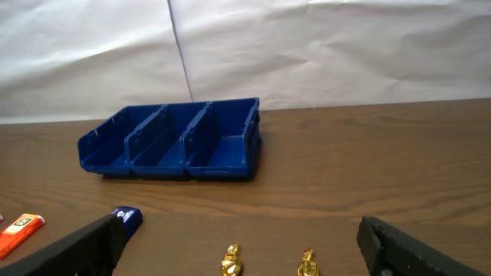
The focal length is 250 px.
Tell me the gap between the fingertips and the gold candy seen at (231, 263).

Approximately 19.6 centimeters.

